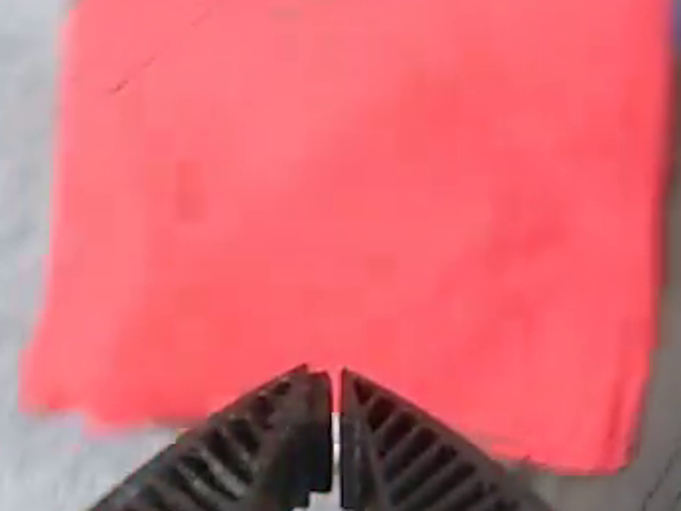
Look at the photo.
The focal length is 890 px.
(1) If I'm looking through this camera, how far away is point [393, 285]? Roughly is fine. Don't use digits.
Solution: two hundred forty-two millimetres
(2) Are the camera and the folded red cloth shirt near [358, 148] separated by more than 100 millimetres? Write 1 for yes and 0 for no.
Solution: 1
(3) Give me the range from the camera to point [383, 30]. Roughly is fine. Don't use digits.
Solution: two hundred forty-four millimetres
(4) Distance of point [372, 125] from the lens? Roughly is fine. Don't use digits.
Solution: two hundred forty-two millimetres
(5) Pick the farther one: point [644, 375] or point [117, 464].
Solution: point [117, 464]
(6) What's the straight distance from the folded red cloth shirt near [358, 148] over to point [372, 125]? Roughly is fine. Don't use digits.
Solution: seven millimetres
